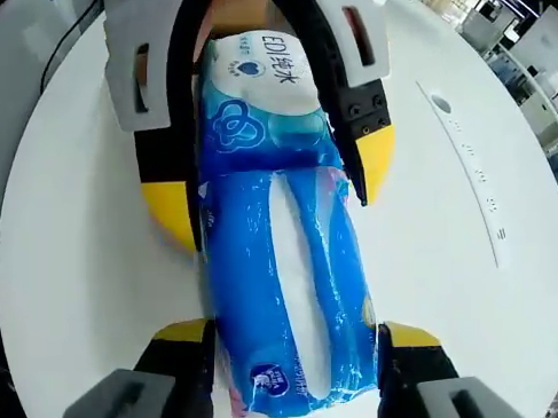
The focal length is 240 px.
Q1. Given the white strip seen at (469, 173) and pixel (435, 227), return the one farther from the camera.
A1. Comparing how far the white strip seen at (469, 173) and pixel (435, 227) are from the camera, the farther is the white strip seen at (469, 173).

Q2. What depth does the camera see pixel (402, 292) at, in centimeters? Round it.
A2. The camera sees pixel (402, 292) at a depth of 17 cm.

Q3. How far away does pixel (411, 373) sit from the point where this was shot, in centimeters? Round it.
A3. Pixel (411, 373) sits 5 cm from the camera.

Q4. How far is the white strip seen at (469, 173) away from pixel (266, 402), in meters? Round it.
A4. The distance from the white strip seen at (469, 173) to pixel (266, 402) is 0.32 m.

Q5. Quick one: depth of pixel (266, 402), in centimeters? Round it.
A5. Pixel (266, 402) lies at roughly 8 cm from the camera.

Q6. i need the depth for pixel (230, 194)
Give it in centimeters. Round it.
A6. The range from the camera to pixel (230, 194) is 12 cm.

